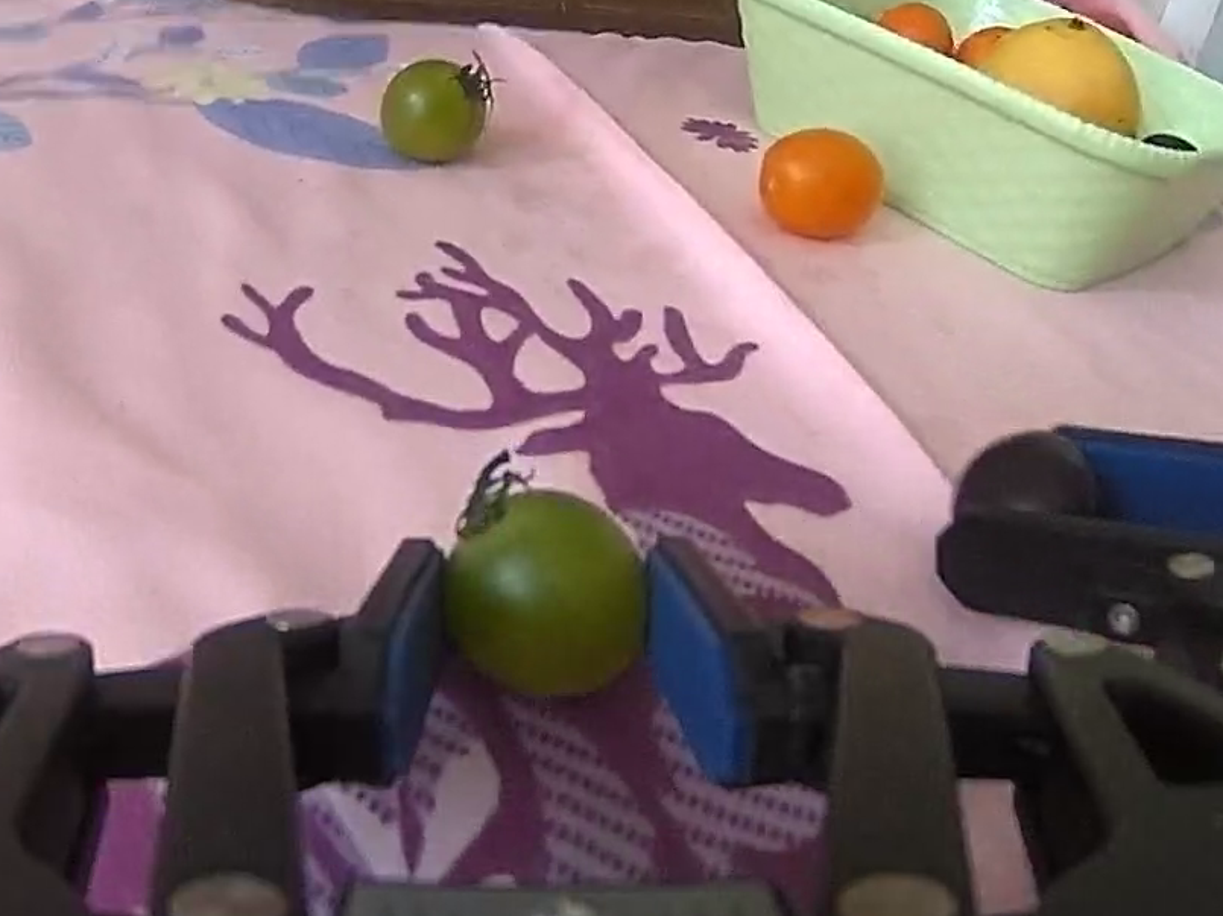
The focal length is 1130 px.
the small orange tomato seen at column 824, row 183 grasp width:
4cm
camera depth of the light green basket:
29cm
